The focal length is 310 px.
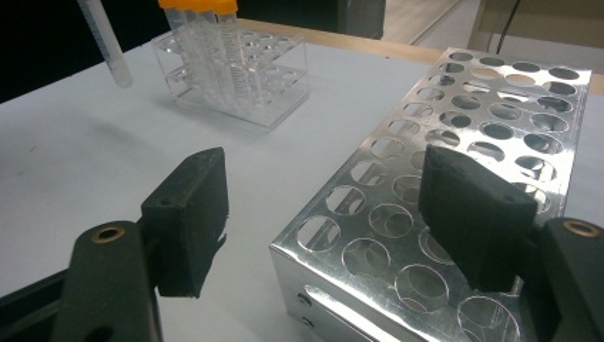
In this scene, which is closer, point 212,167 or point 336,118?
point 212,167

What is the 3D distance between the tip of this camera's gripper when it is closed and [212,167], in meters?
0.04

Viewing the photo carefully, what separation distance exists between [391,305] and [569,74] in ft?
0.74

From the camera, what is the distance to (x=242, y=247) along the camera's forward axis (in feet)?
0.74

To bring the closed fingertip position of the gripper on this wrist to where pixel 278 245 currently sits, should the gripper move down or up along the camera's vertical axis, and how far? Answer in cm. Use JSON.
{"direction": "down", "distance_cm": 2.7}

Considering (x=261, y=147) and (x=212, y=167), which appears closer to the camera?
(x=212, y=167)

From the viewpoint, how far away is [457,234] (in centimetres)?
8.6

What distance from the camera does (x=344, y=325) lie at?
0.14 metres

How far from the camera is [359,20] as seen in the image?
1.68 m

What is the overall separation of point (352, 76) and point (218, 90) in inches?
6.75

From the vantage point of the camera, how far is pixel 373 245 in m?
0.13

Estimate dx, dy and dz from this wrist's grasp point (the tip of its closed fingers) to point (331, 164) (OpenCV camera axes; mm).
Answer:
(18, -12, 169)

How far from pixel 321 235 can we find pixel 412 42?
91.73 inches

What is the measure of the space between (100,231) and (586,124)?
0.39 m

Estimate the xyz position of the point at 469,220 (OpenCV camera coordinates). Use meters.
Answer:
(0.044, 0.013, 0.080)

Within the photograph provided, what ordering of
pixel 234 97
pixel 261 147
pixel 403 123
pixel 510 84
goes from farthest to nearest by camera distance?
1. pixel 234 97
2. pixel 261 147
3. pixel 510 84
4. pixel 403 123

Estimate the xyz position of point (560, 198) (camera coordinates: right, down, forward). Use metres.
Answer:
(0.120, 0.013, 0.142)

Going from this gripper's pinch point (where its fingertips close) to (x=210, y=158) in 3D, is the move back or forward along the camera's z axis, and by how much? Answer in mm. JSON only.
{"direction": "back", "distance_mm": 20}

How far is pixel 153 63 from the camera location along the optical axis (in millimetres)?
477

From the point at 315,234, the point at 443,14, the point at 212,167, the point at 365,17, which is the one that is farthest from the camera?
the point at 443,14

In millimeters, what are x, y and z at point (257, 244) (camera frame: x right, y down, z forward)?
(-32, 54, 226)

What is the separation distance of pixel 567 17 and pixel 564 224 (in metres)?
1.52

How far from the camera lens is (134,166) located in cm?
30.1

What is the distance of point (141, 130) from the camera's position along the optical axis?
345 millimetres

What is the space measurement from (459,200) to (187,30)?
31.1 cm

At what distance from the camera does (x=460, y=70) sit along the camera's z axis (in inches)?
9.36

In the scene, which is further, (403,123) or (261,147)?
(261,147)
